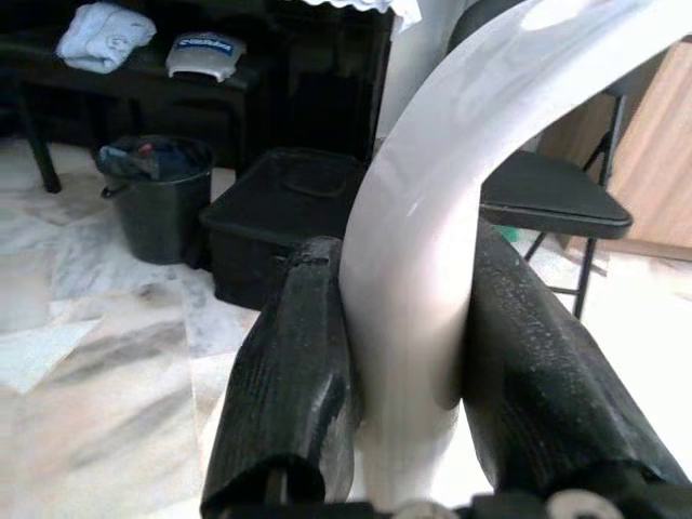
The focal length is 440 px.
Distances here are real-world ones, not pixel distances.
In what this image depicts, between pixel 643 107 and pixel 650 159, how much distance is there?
166 millimetres

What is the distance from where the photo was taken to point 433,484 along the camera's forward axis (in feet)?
0.275

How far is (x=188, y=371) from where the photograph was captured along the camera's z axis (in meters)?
0.894

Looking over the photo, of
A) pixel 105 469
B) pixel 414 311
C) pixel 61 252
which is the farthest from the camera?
pixel 61 252

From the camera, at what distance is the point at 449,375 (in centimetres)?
6.9

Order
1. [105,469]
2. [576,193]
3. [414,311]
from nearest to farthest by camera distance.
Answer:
1. [414,311]
2. [105,469]
3. [576,193]

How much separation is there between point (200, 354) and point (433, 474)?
92.7 centimetres

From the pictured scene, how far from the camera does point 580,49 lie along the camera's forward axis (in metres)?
0.067

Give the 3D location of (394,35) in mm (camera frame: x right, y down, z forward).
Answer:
(112, -516, 1030)

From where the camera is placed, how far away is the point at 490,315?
0.063m

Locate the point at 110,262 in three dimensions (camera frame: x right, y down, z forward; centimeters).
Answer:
(-61.1, 2.8, 111.0)

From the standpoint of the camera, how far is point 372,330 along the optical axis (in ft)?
0.214

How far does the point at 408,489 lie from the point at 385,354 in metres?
0.036

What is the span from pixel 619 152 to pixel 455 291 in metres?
1.468

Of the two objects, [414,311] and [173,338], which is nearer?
[414,311]

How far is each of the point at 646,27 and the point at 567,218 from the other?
0.869m

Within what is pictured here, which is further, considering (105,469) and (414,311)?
(105,469)

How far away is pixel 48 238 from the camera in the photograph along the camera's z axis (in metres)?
1.153

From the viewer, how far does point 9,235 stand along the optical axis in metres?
1.144

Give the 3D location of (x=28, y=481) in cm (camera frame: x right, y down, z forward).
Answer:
(-53.1, 38.5, 71.6)

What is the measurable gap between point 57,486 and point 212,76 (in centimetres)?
88.6

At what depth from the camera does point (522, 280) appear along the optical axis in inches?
2.60

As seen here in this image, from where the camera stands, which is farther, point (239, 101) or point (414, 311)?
point (239, 101)
